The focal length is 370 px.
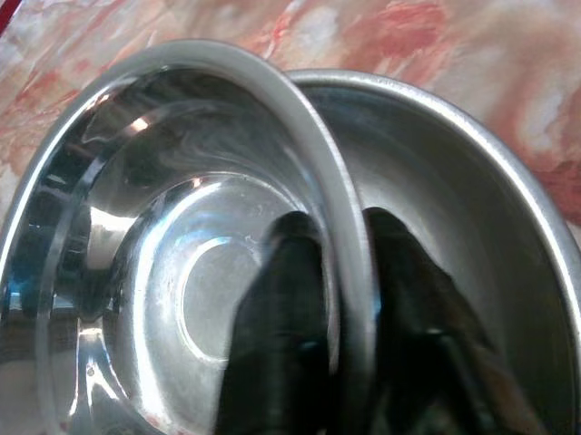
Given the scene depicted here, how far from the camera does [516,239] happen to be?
95mm

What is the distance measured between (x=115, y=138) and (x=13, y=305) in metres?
0.069

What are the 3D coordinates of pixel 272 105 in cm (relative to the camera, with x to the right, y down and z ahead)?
(-0.4, -2.2, 7.5)

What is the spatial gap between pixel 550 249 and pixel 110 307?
144 mm

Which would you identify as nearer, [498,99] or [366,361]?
[366,361]

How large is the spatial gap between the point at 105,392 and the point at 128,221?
0.204ft

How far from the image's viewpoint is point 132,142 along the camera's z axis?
125 mm

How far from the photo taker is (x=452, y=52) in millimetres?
154

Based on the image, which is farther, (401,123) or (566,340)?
(401,123)

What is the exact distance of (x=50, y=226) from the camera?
0.132 m

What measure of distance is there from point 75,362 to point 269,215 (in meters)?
0.091

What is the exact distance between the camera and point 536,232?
8.7 cm

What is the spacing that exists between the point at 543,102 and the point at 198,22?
0.775 feet

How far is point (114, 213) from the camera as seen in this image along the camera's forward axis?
140 millimetres

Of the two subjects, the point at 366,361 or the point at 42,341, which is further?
the point at 42,341

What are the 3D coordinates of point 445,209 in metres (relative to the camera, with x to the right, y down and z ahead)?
(0.049, -0.001, 0.117)

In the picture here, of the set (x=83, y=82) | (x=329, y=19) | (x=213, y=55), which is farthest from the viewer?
(x=83, y=82)

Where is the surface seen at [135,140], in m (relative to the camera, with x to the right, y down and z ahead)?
(-0.053, -0.025, 0.125)

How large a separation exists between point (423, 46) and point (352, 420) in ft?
0.513

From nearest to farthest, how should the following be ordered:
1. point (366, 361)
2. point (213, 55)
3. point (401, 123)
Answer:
point (366, 361) < point (213, 55) < point (401, 123)

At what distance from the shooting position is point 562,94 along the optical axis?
0.420 feet

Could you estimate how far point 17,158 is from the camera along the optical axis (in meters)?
0.345

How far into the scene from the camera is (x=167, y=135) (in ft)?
0.397
